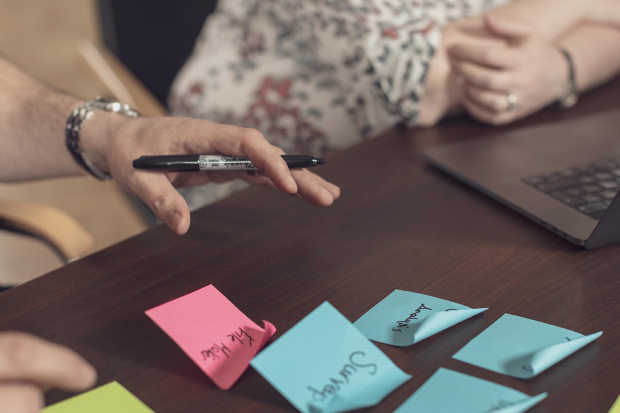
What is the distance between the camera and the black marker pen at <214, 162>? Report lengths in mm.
633 millimetres

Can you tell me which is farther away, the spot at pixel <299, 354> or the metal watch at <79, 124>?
the metal watch at <79, 124>

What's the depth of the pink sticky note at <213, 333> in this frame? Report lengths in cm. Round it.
53 centimetres

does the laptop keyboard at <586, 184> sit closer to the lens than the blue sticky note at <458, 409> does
no

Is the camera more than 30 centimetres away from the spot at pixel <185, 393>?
yes

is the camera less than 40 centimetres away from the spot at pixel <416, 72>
no

